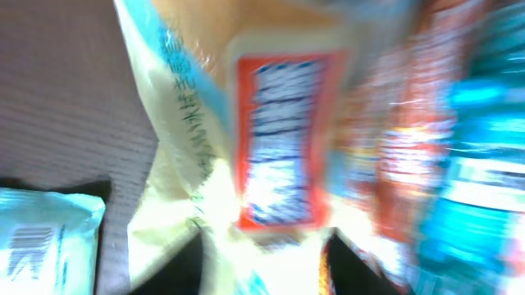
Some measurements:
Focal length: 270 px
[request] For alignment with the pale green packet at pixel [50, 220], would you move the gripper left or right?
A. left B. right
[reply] A
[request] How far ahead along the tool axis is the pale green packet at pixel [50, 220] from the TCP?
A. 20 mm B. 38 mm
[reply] A
